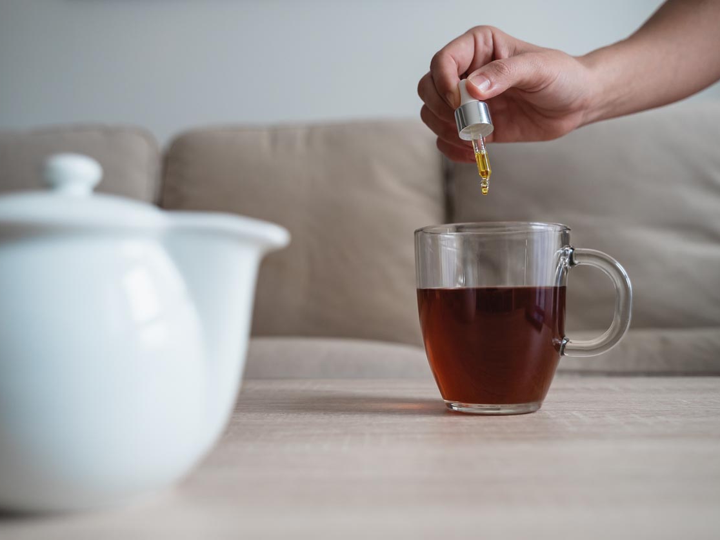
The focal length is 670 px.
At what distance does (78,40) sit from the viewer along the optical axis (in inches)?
87.8

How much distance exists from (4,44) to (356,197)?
4.70 feet

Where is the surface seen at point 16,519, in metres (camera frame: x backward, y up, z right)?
(-0.25, -0.09, -0.13)

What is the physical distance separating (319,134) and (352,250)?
1.18 ft

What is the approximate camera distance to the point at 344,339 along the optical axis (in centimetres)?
164

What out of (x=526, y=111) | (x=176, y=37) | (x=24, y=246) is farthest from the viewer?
(x=176, y=37)

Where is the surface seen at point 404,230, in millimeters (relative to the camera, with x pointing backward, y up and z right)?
(-1685, 101, 113)

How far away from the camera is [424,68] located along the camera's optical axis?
215 centimetres

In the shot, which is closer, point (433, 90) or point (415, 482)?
point (415, 482)

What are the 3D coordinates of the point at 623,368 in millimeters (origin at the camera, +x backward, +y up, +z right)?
(-1389, -203, 546)

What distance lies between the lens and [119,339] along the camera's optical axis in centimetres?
25

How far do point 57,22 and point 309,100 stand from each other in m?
0.90

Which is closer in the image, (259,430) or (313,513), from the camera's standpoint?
(313,513)

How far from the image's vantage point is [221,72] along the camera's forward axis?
220 cm

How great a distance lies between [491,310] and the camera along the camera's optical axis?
1.55 ft

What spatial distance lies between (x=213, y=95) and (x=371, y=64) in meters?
0.53

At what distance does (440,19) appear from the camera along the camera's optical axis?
6.97 feet

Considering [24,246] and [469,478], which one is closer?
[24,246]

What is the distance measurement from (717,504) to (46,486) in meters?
0.25

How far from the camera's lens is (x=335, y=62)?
85.2 inches

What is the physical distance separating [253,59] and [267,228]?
6.73 feet

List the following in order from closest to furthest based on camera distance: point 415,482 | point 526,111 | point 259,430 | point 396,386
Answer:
point 415,482, point 259,430, point 396,386, point 526,111

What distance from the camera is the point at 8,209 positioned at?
0.23 meters
